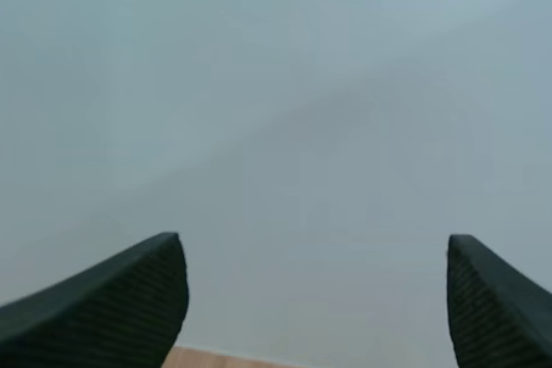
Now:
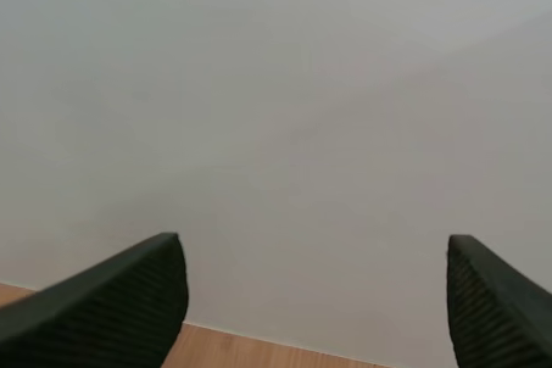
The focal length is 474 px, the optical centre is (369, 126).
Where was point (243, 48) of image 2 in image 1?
[211, 22]
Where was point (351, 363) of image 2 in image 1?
out of view
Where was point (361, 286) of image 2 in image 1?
[369, 299]
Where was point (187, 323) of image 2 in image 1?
[174, 343]
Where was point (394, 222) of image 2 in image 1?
[405, 226]
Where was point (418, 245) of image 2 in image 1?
[435, 251]
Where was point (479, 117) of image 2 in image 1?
[507, 97]
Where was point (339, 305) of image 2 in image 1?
[345, 320]
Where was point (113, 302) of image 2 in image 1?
on the gripper
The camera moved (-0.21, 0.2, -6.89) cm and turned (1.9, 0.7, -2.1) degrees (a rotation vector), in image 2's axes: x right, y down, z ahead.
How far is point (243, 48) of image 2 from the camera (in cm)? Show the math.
Same point in image 1: (211, 22)
Lens distortion: small
With the camera's turn undone = (211, 22) rotated by (-1.9, -0.7, 2.1) degrees = (209, 32)
Disparity in x = 209 − 243 = -34 px
Pixels from centre = 209 − 369 = -160 px
Depth = (focal length × move right − pixels from centre × move ahead) ÷ disparity = (474 × (-0.21) − (-160) × (-6.89)) ÷ (-34) = (-99.54 − 1102.4) ÷ (-34) = -1201.94 ÷ (-34) = 35.4 cm
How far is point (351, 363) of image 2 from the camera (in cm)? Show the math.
Same point in image 1: out of view, so can't triangulate
Depth by eye ≈ 49.9 cm
